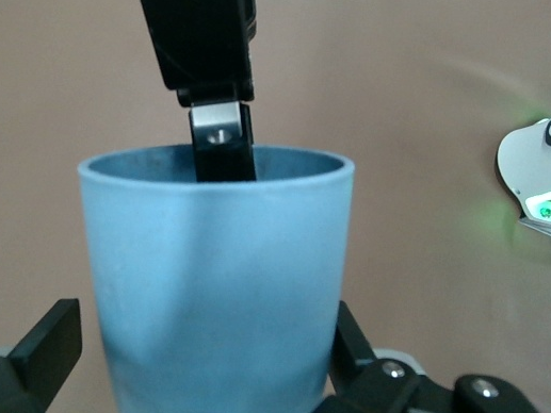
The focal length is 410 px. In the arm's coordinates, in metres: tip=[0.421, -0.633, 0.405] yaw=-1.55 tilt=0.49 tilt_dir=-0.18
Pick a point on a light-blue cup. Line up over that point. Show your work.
Light-blue cup: at (217, 276)
Going straight down, the gripper lands at: (201, 324)
Error right in the picture ≈ 0.001 m
Error up in the picture ≈ 0.009 m
Picture right, in the arm's axes = (cos(yaw), sin(yaw)) = (cos(-1.55), sin(-1.55)) = (0.021, -1.000)
Picture up, in the arm's axes = (-sin(yaw), cos(yaw)) = (1.000, 0.021)
Move = error right × picture right + error up × picture up = 0.001 × (0.021, -1.000) + 0.009 × (1.000, 0.021) = (0.009, -0.001) m
New position = tip + move = (0.421, -0.633) + (0.009, -0.001) = (0.430, -0.634) m
Distance to move = √(0.009² + (-0.001)²) = 0.009 m
Lined up to begin with (within 0.02 m)? 0.009 < 0.02, so yes
